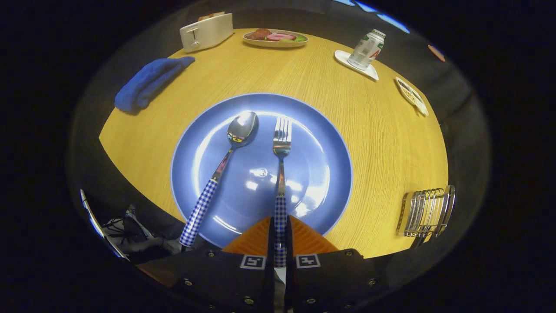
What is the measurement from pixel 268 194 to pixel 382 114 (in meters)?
0.275

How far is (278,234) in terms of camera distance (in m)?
0.114

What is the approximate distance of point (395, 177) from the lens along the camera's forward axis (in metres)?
0.190

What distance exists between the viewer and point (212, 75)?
210mm

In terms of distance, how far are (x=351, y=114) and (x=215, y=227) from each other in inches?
10.82

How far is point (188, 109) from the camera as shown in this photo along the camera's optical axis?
0.186 m

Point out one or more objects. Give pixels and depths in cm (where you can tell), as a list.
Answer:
- blue plate (330,174): 16.4 cm
- wire cutlery holder (428,212)
- bench (369,121): 21.1 cm
- spoon (201,207): 12.1 cm
- fork (281,174): 16.0 cm
- blue cloth (147,83)

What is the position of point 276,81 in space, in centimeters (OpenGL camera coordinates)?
(-1.0, 16.5, -21.4)

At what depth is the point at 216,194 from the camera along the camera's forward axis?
0.150 m

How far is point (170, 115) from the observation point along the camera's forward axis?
0.181 meters

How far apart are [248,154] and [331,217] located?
126 mm

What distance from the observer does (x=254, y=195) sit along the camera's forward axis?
0.515 feet

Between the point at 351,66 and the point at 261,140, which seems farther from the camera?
the point at 351,66

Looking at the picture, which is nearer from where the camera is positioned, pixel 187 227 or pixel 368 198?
pixel 187 227

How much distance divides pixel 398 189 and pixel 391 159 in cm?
6.2

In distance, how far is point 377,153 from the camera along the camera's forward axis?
196 mm

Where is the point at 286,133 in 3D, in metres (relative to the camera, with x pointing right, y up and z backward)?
(0.006, 0.041, -0.176)

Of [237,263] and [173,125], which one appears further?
[173,125]
